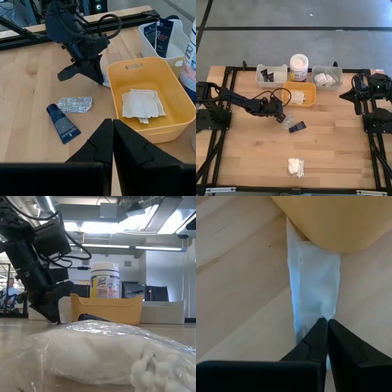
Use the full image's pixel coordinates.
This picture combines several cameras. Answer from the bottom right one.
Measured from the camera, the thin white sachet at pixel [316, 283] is 4 inches away.
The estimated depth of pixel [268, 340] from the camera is 4 inches.
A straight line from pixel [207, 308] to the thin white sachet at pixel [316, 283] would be 3 inches long.
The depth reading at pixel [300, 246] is 5 inches.
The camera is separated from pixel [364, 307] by 4 inches.
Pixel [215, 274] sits 5 inches from the camera.
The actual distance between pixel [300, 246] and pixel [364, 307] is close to 2 inches.
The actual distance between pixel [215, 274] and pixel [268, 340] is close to 2 inches.
